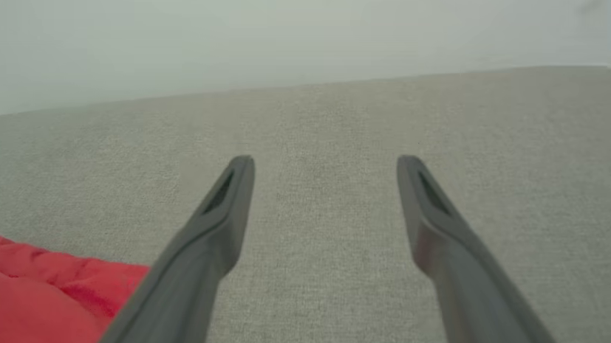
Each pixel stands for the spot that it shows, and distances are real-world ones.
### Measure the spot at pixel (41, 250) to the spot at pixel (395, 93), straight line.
Just about 37.8 centimetres.

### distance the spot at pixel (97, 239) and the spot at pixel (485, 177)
That's roughly 33.0 centimetres.

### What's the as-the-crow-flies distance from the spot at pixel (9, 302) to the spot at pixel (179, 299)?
Roughly 25.0 centimetres in a straight line.

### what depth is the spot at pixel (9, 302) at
Around 24.2 centimetres.

